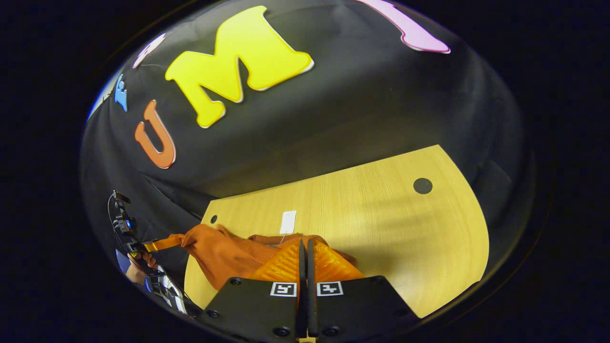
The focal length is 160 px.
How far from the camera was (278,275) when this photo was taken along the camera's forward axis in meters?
0.078

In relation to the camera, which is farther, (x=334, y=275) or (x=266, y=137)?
(x=266, y=137)

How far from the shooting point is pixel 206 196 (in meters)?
0.706

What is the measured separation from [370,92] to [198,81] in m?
0.441

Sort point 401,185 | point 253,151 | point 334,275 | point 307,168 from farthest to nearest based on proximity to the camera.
point 307,168 > point 253,151 > point 401,185 > point 334,275

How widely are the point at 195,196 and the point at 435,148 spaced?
1.157 metres

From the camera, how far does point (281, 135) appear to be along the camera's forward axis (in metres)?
0.391

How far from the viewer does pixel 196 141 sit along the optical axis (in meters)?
0.401

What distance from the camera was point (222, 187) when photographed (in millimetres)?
606

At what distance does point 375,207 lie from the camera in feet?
1.182

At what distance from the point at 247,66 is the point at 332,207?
0.472 m

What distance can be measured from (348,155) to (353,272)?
0.412 metres

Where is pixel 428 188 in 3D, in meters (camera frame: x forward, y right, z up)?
(0.311, 0.331, -0.041)

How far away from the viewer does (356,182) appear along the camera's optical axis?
448 millimetres

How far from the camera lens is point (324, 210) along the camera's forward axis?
1.399ft

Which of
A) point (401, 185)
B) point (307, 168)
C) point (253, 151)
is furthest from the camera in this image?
point (307, 168)

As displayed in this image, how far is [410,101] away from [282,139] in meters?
0.375

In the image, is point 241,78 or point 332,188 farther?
point 332,188

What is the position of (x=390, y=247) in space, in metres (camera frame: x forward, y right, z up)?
(0.267, 0.188, -0.182)

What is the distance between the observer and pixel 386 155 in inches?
17.47

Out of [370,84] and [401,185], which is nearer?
[370,84]

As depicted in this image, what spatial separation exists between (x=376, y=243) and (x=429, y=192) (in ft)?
0.680

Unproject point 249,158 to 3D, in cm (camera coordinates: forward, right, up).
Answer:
(46.0, -17.6, 6.1)
